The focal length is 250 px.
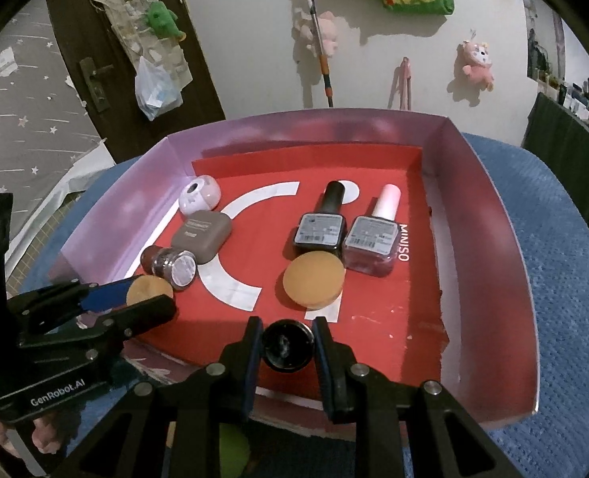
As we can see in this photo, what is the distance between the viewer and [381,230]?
152 mm

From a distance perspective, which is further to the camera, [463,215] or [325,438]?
[463,215]

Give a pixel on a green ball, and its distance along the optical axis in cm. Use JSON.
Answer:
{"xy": [232, 452], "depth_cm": 7.8}

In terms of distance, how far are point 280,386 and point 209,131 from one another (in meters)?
0.257

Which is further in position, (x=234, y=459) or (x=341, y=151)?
(x=341, y=151)

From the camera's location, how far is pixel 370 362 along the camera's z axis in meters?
0.116

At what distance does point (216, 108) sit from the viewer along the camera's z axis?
4.217 ft

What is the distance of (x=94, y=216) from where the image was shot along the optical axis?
0.604 ft

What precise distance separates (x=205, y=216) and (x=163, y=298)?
9.2 cm

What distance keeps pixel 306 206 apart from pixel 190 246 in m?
0.105

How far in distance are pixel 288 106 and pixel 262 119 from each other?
1214 millimetres

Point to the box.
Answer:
(497, 225)

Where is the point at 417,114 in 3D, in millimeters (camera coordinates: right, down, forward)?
(108, -112, 175)

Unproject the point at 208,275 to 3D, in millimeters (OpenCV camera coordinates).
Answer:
(-67, 28, 182)

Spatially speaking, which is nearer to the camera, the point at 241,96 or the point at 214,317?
the point at 214,317

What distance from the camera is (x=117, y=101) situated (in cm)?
66.7

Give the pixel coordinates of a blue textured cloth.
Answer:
(564, 265)

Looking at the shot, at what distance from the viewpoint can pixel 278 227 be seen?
20.4cm

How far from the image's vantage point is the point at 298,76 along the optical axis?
42.94 inches

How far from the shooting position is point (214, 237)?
19.0 cm
